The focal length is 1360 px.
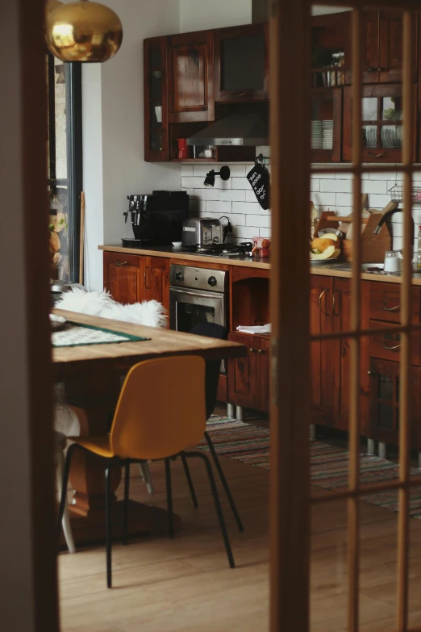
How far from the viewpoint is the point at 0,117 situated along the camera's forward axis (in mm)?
3090

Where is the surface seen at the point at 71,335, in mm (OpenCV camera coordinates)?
(-629, 87, 6141)

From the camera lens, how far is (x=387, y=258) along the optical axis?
251 inches

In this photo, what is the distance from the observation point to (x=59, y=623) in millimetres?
3223

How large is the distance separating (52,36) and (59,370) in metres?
1.49

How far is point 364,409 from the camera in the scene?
7.47 metres

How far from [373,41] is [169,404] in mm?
1548

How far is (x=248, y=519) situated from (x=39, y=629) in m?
3.07

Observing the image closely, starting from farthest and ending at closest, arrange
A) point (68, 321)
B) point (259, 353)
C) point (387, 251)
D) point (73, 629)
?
1. point (259, 353)
2. point (68, 321)
3. point (387, 251)
4. point (73, 629)

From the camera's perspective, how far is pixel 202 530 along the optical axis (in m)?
5.96

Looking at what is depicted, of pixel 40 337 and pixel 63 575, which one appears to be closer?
pixel 40 337

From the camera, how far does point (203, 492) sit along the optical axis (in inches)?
263

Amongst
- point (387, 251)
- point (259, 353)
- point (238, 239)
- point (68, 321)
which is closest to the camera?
point (387, 251)

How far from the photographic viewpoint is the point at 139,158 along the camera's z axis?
10.6m

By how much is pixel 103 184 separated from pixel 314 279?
122 inches

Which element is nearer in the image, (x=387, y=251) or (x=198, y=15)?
(x=387, y=251)

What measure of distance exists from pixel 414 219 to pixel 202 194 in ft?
9.10

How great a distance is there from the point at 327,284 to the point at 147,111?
3.34 metres

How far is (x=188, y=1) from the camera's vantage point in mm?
10467

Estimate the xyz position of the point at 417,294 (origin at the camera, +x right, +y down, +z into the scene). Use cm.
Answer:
(65, -7, 426)

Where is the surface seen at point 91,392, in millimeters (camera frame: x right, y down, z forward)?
(-509, 328, 5820)

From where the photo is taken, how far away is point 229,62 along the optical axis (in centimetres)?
932

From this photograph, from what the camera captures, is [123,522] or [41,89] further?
[123,522]
